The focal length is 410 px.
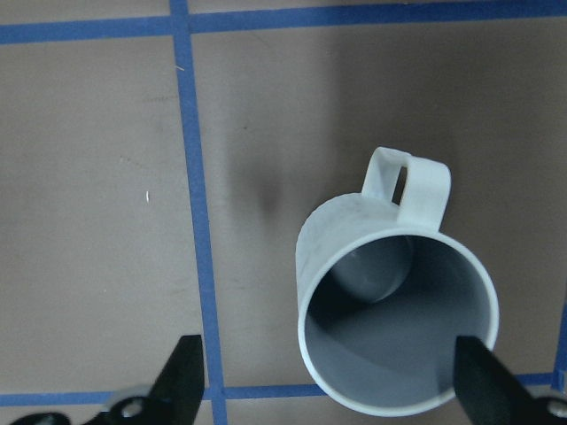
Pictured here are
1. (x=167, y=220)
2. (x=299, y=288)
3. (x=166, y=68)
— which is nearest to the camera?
(x=299, y=288)

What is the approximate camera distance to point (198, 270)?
10.42 inches

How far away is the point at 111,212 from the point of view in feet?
0.834

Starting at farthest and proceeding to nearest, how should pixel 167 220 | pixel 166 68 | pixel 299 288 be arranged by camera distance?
pixel 167 220, pixel 166 68, pixel 299 288

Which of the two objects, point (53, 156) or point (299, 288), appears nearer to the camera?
point (299, 288)

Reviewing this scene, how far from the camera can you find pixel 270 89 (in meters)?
0.237

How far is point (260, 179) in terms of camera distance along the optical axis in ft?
0.822

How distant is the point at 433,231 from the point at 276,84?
0.419 ft

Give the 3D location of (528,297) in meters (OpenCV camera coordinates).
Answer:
(0.161, 0.057, 0.272)

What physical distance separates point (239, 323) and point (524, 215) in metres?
0.196

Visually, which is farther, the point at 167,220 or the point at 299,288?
the point at 167,220

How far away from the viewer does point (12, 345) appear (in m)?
0.276

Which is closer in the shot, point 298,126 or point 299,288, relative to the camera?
point 299,288

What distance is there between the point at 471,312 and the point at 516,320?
124mm

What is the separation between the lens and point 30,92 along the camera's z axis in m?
0.235

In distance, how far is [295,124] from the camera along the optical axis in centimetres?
24.2

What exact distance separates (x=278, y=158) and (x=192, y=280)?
9.7 centimetres

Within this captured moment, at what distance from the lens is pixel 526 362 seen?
28.5 cm

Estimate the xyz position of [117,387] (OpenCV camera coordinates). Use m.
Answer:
(-0.119, 0.123, 0.286)

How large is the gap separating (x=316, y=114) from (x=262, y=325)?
0.142m

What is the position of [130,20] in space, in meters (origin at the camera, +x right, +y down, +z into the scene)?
(-0.087, -0.106, 0.227)

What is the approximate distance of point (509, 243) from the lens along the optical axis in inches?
10.34

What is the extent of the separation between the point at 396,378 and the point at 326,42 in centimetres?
17.9
